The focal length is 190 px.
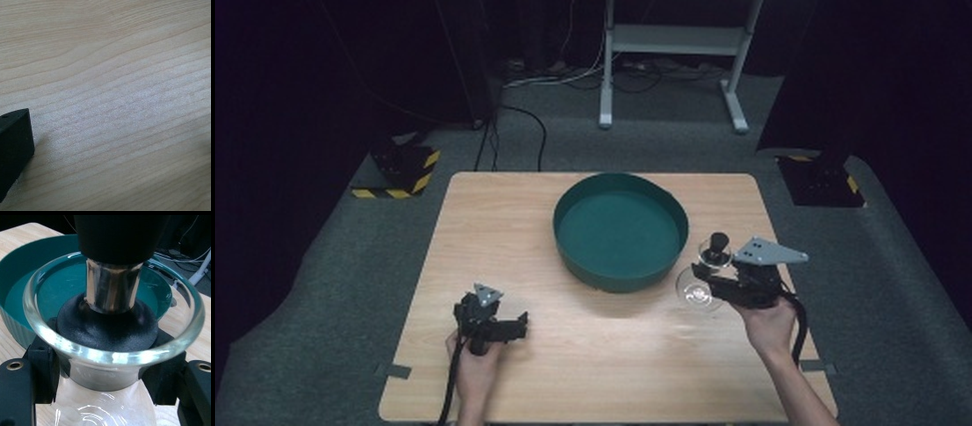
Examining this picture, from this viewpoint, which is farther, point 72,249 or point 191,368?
point 72,249

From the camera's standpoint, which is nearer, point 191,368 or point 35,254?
point 191,368

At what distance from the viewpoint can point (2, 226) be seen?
111.2 cm

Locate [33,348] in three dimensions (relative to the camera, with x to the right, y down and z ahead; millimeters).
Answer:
(-29, 11, 73)

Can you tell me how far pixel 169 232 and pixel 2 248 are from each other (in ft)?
5.708

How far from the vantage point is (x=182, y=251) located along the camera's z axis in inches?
75.78

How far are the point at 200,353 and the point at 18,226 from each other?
631mm

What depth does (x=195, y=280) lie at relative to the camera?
165.4 centimetres

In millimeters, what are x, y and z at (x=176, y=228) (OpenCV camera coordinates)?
(633, -834, 1817)

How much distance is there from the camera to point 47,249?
37.8 centimetres

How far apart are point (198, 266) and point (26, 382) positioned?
208.1 cm

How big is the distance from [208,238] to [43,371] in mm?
2039

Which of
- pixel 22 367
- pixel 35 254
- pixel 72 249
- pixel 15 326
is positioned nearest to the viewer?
pixel 22 367

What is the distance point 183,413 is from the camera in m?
0.072

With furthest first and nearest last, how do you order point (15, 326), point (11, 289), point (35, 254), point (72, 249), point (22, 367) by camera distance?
1. point (72, 249)
2. point (35, 254)
3. point (11, 289)
4. point (15, 326)
5. point (22, 367)

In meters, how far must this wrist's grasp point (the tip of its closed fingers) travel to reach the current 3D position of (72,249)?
0.339

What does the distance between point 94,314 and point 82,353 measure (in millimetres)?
22

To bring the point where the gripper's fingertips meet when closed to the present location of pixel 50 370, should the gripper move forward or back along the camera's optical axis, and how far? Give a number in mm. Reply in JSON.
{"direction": "back", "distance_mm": 40}

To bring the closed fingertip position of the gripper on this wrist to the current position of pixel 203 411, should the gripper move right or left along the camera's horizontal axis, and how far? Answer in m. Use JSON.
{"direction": "right", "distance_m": 0.033}

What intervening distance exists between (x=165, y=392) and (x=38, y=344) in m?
0.055

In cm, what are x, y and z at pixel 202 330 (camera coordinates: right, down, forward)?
(17.5, 1.8, 37.2)

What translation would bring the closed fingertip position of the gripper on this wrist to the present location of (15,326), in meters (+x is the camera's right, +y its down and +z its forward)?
(-0.100, 0.000, 0.101)

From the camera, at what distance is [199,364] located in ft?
0.240

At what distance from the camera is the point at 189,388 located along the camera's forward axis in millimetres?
69

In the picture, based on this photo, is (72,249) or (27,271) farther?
(72,249)

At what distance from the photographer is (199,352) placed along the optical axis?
1.097 ft

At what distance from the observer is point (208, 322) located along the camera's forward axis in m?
0.389
